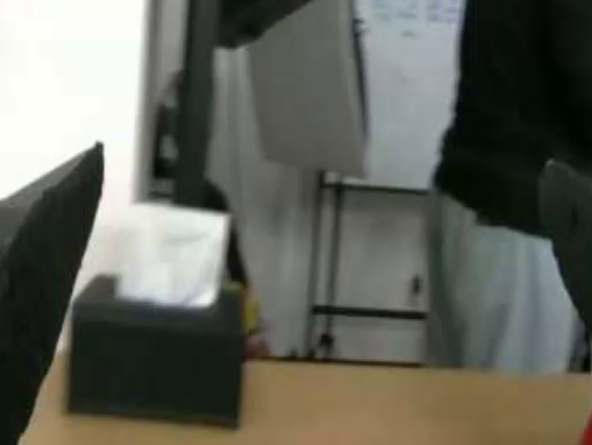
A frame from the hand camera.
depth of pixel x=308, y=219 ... 3.48 m.
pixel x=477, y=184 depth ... 1.38 m.
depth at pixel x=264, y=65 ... 2.02 m.
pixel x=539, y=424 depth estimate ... 0.77 m.
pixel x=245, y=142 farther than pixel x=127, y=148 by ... 2.55 m.
